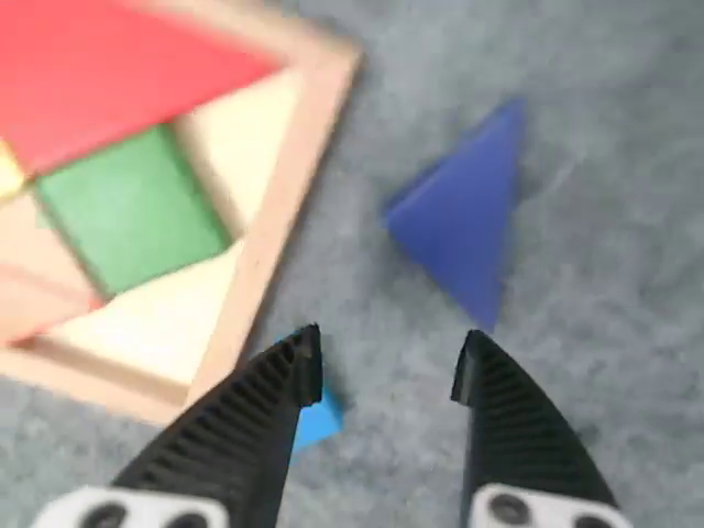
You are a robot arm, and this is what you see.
What's the range from the camera to the dark blue triangle @ (462, 226)? Give it in cm. Roughly is fine. 13 cm from the camera.
Guess how far point (602, 266) is from the lens. Give it in cm. Roughly is fine. The depth is 14 cm.
Find the depth of point (319, 471). Give it in cm. Roughly is fine. 17 cm or so.
Estimate the distance from the camera to point (91, 140). Give it in cm. Roughly is fine. The camera is 12 cm from point (91, 140).
In the actual world, point (48, 188) is how far from the dark blue triangle @ (462, 226)? Give it in cm. Roughly is fine. They're about 10 cm apart.
